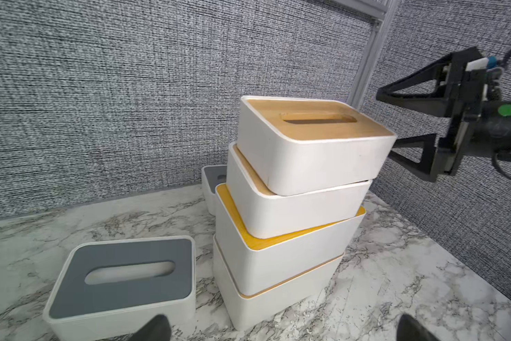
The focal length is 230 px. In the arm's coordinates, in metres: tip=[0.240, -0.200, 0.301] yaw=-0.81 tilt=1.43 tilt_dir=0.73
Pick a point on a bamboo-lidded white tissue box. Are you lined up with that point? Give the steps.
Bamboo-lidded white tissue box: pixel (311, 145)
Going straight down, the gripper lands: below the image
Offset right in the image ≈ 0.029 m
Offset up in the image ≈ 0.153 m
Image right, in the arm's axes = (cos(yaw), sin(yaw)) = (cos(-0.81), sin(-0.81)) = (0.689, -0.724)
Image up, in the arm's axes = (-sin(yaw), cos(yaw)) = (0.724, 0.689)
Move = offset right · image right + offset up · image up = 0.029 · (0.689, -0.724) + 0.153 · (0.724, 0.689) = (0.131, 0.084) m
New position = tip + move = (0.240, -0.200) + (0.131, 0.084) = (0.371, -0.116) m
Distance to move = √(0.131² + 0.084²) = 0.156 m
Lined up (within 0.02 m)? 0.156 ≥ 0.02, so no
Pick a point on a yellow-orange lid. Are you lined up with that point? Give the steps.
Yellow-orange lid: pixel (256, 244)
Going straight down, the gripper lands: below the image
Offset right in the image ≈ -0.003 m
Offset up in the image ≈ 0.138 m
Image right, in the arm's axes = (cos(yaw), sin(yaw)) = (cos(-0.81), sin(-0.81)) = (0.689, -0.724)
Image up, in the arm's axes = (-sin(yaw), cos(yaw)) = (0.724, 0.689)
Move = offset right · image right + offset up · image up = -0.003 · (0.689, -0.724) + 0.138 · (0.724, 0.689) = (0.098, 0.097) m
New position = tip + move = (0.240, -0.200) + (0.098, 0.097) = (0.338, -0.103) m
Distance to move = √(0.098² + 0.097²) = 0.138 m
Lined up (within 0.02 m)? 0.138 ≥ 0.02, so no
